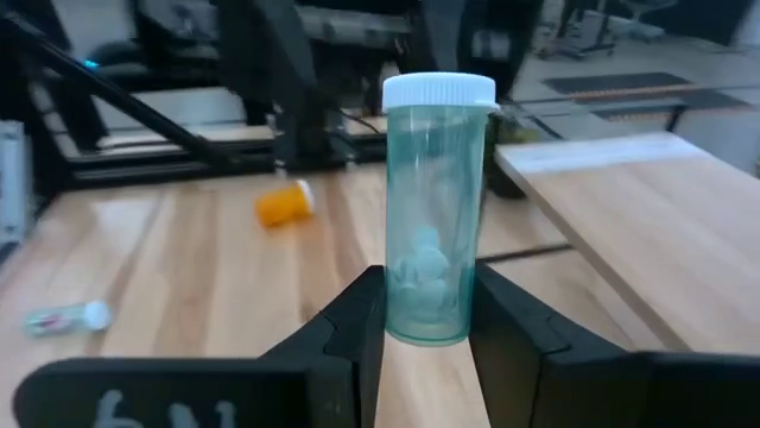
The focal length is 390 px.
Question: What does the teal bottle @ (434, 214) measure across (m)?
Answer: 0.024 metres

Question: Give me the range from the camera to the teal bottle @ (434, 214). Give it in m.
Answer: 0.094 metres

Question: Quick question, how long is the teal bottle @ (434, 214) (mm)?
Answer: 66 millimetres

